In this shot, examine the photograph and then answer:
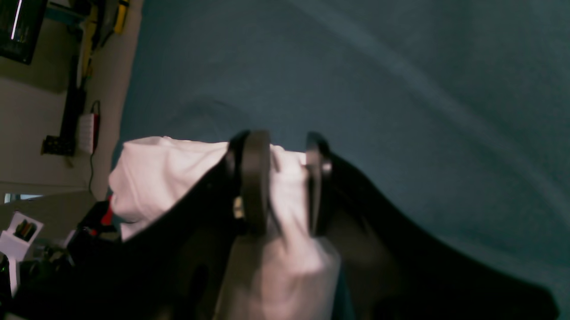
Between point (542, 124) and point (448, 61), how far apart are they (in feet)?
0.153

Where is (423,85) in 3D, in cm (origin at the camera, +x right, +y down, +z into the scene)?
(7.0, -3.8, 12.4)

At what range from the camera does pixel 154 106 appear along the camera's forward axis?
1.188 ft

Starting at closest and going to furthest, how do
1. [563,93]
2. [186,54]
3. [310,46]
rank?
[563,93]
[310,46]
[186,54]

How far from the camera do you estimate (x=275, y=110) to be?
0.193m

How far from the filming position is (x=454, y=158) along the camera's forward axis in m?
0.112

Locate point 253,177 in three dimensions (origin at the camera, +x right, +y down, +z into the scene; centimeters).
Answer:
(-1.1, 0.6, 8.3)

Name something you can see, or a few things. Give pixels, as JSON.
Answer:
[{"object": "T-shirt", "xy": [290, 249]}]

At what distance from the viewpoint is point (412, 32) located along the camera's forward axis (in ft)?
0.427

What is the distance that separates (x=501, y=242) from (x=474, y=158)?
36 millimetres

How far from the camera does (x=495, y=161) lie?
0.102 m

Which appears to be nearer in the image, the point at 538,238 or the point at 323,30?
the point at 538,238

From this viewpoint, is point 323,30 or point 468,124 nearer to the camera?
point 468,124

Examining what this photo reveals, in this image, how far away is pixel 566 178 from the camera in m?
0.088

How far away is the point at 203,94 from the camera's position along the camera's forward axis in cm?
27.0

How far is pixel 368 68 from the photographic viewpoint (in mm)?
145

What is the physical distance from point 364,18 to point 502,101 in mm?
89

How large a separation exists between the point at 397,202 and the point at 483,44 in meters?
0.083
